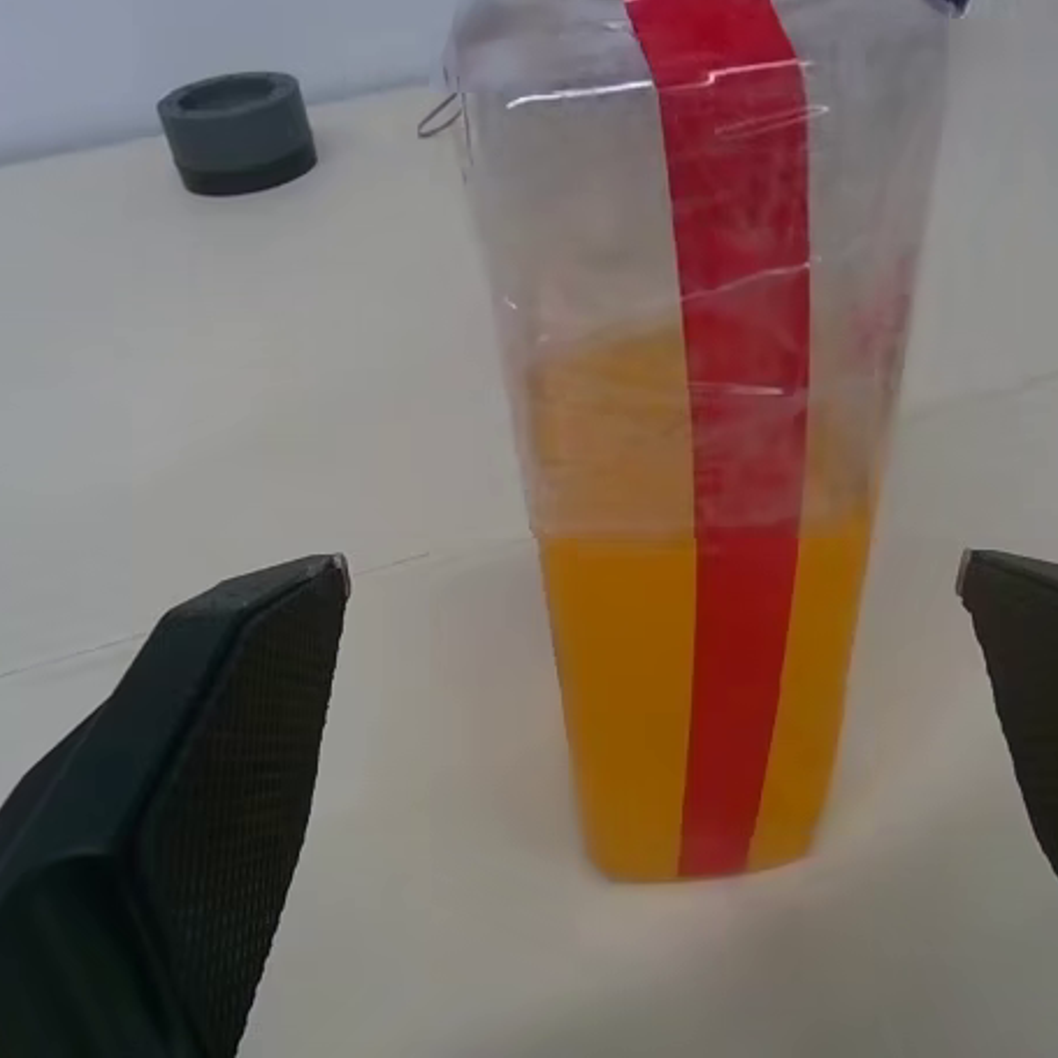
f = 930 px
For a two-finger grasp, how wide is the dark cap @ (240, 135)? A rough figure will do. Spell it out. Six centimetres
